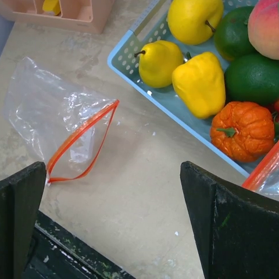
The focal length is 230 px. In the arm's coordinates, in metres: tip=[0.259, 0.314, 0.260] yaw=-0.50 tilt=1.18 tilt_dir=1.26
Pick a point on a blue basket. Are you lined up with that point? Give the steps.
Blue basket: at (168, 113)
Where the gripper would land, going straight down: (179, 186)
Error right in the image ≈ 0.009 m (measured in the arm's xy plane; from this camera angle, the point appears left of the landing spot)
Error up in the image ≈ 0.090 m
Image right, in the arm's axes = (cos(yaw), sin(yaw)) = (cos(-0.50), sin(-0.50)) = (0.878, -0.479)
Image up, in the arm's axes = (-sin(yaw), cos(yaw)) = (0.479, 0.878)
Move = error right · image right + error up · image up = 0.009 · (0.878, -0.479) + 0.090 · (0.479, 0.878) = (0.051, 0.075) m
Target = tip + move = (0.259, 0.314) + (0.051, 0.075) = (0.310, 0.389) m
Length of the move = √(0.051² + 0.075²) = 0.091 m
Lined up (within 0.02 m)? 0.091 ≥ 0.02, so no
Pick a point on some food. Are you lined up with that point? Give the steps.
Food: at (198, 81)
Where the gripper would land, going straight down: (179, 186)
Error right in the image ≈ 0.049 m
Error up in the image ≈ 0.136 m
Image right, in the arm's axes = (cos(yaw), sin(yaw)) = (cos(-0.50), sin(-0.50)) = (0.878, -0.479)
Image up, in the arm's axes = (-sin(yaw), cos(yaw)) = (0.479, 0.878)
Move = error right · image right + error up · image up = 0.049 · (0.878, -0.479) + 0.136 · (0.479, 0.878) = (0.108, 0.096) m
Target = tip + move = (0.259, 0.314) + (0.108, 0.096) = (0.367, 0.410) m
Length of the move = √(0.108² + 0.096²) = 0.144 m
Lined up (within 0.02 m)? 0.144 ≥ 0.02, so no
